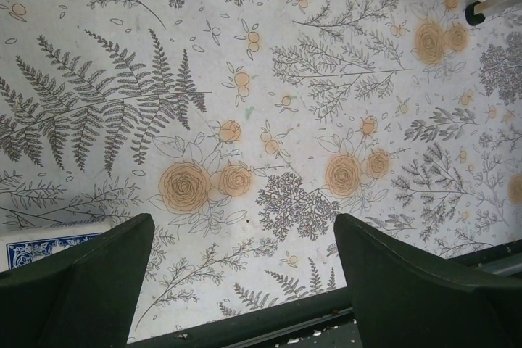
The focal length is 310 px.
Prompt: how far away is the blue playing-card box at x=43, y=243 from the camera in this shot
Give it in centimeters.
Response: 19.5 cm

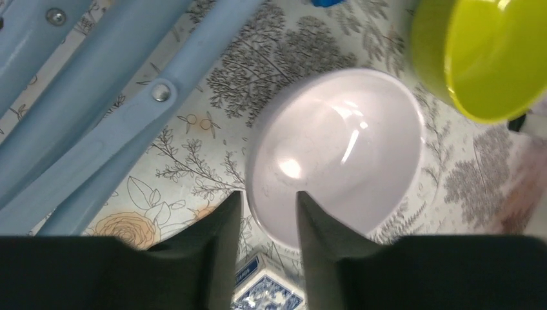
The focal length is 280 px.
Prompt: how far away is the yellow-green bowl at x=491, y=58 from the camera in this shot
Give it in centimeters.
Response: 20.6 cm

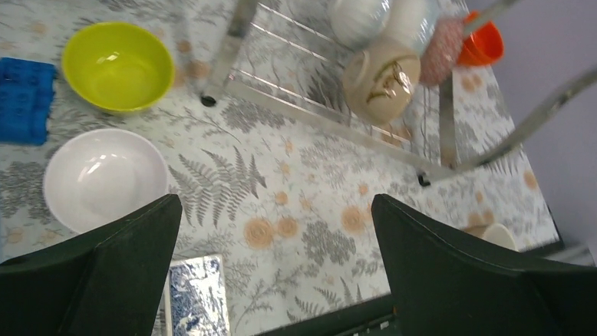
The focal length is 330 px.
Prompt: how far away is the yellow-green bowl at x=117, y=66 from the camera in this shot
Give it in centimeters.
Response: 40.3 cm

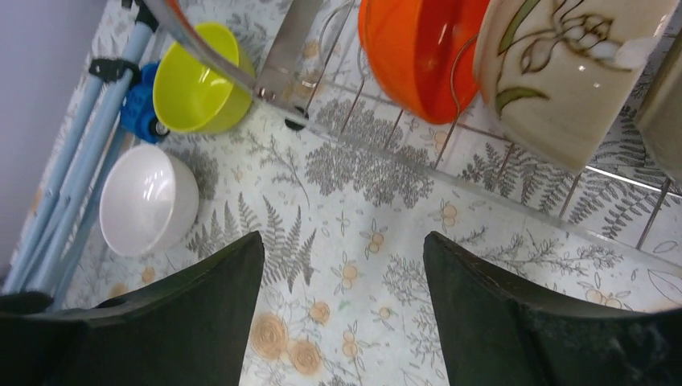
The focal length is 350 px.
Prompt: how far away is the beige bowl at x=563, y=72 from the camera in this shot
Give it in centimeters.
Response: 13.0 cm

